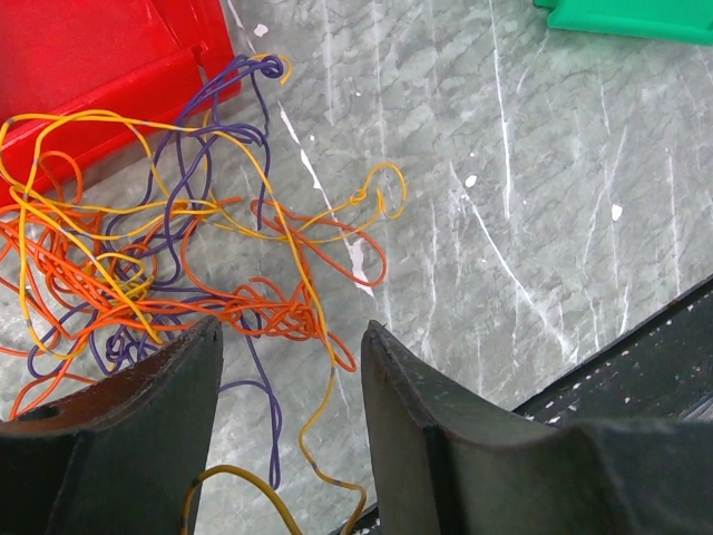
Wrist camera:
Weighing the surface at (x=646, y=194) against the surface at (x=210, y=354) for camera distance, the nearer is the surface at (x=210, y=354).
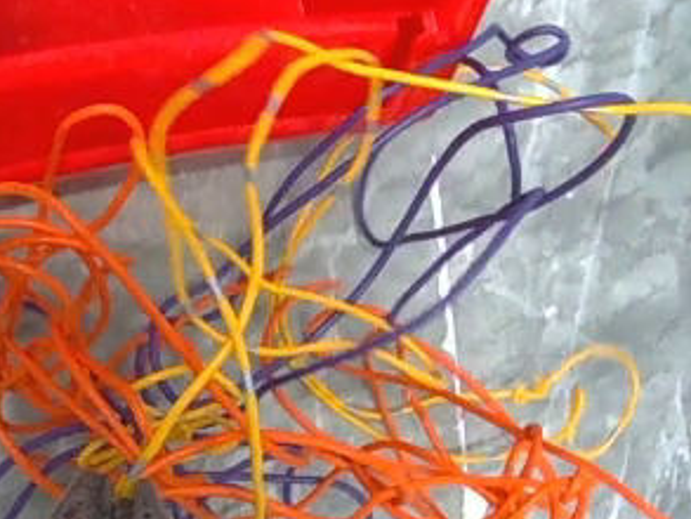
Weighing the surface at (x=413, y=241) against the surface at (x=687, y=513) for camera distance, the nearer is the surface at (x=413, y=241).
